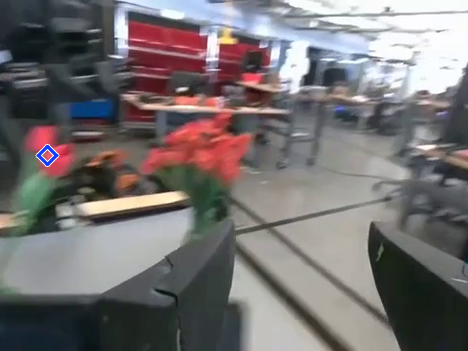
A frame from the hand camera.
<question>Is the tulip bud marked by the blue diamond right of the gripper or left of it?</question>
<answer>Left.</answer>
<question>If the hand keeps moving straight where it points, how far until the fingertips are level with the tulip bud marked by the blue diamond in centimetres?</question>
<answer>Approximately 28.2 cm.</answer>
